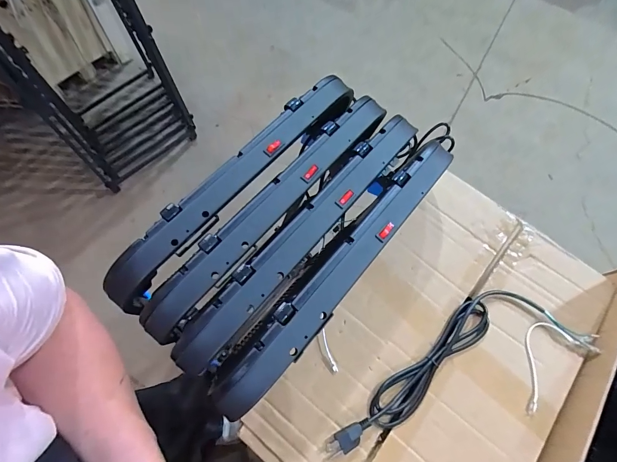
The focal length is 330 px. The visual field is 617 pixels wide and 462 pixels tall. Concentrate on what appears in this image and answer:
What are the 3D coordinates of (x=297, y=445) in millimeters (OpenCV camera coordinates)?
(-14, 282, 439)

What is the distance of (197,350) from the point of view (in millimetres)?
369

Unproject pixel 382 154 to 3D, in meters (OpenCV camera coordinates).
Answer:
(0.102, -0.105, 0.457)

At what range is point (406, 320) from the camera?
52.3 centimetres

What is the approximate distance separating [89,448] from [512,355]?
1.812 feet

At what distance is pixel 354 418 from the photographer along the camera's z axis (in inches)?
18.25

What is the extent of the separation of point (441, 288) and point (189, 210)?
1.308 ft

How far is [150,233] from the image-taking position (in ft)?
1.32

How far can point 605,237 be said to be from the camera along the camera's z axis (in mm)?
1537

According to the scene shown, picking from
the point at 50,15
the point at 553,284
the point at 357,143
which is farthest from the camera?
the point at 50,15

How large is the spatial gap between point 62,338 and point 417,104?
1733 mm

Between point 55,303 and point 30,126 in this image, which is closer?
point 55,303

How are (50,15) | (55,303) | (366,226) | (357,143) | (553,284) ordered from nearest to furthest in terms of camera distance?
(55,303) → (366,226) → (357,143) → (553,284) → (50,15)

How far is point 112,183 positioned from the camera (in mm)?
1554

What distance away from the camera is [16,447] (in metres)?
0.26

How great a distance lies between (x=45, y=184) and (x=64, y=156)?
0.16 metres

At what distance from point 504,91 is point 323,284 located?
2.00 meters

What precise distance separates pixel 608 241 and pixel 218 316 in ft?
6.14

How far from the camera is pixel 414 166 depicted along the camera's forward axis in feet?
1.49

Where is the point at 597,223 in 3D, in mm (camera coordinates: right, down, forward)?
(1353, -33, 1562)

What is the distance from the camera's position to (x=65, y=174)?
1.62 m

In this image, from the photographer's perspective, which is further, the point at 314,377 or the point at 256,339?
the point at 314,377
